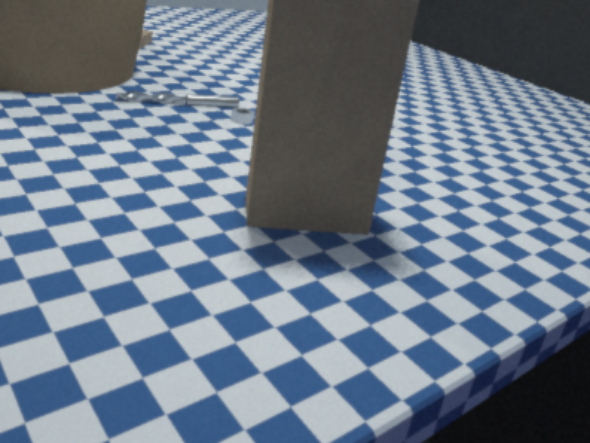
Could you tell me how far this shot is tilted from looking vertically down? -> ~61 deg
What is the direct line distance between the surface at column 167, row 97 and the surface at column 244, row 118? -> ~3.3 in
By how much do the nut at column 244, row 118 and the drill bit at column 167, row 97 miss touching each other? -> ~1.0 in
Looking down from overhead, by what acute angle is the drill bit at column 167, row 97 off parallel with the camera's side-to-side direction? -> ~16 deg
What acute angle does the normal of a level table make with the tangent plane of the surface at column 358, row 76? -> ~0 deg
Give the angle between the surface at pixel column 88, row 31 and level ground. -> ~83 deg
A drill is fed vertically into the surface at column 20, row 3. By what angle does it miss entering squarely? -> ~86 deg
